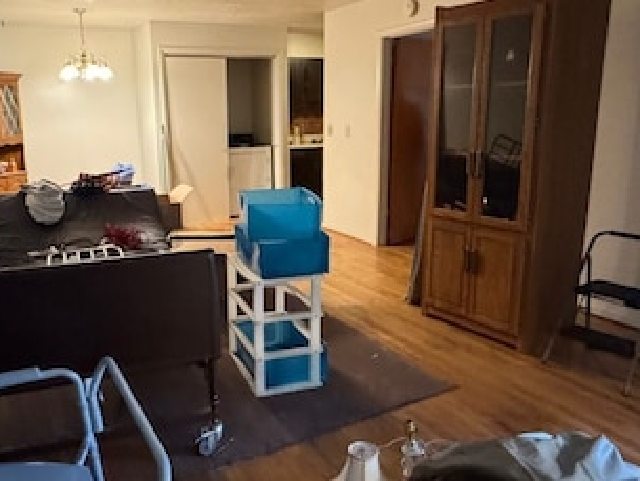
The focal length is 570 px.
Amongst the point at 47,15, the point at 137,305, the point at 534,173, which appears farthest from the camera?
the point at 47,15

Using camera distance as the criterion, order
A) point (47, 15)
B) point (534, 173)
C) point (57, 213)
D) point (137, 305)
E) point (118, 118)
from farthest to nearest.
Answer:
point (118, 118) > point (47, 15) > point (57, 213) > point (534, 173) > point (137, 305)

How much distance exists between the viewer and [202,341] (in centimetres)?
235

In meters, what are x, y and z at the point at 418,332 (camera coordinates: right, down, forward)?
(0.56, 0.54, 3.50)

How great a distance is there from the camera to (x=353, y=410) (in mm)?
2573

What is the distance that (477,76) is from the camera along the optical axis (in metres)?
3.25

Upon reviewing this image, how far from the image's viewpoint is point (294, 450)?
227 cm

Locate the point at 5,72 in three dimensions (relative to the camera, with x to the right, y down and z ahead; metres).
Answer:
(-3.33, -1.77, 5.66)

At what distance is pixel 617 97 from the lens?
3.44 metres

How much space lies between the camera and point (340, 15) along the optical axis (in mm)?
5489

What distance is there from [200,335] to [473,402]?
1.28 meters

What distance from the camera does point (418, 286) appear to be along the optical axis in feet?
13.2

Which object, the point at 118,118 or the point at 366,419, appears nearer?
the point at 366,419

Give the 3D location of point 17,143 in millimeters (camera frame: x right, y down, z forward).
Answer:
(-3189, -1015, 5665)

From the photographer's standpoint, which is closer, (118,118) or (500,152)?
(500,152)

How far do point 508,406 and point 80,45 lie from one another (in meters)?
5.76

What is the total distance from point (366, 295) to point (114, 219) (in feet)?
6.22

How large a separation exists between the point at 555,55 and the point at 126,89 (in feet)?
16.4

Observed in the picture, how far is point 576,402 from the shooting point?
274 centimetres

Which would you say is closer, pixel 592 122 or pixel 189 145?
pixel 592 122

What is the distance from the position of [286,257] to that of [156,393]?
919 mm

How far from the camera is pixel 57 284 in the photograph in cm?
205

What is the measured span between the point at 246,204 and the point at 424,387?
1.21 m
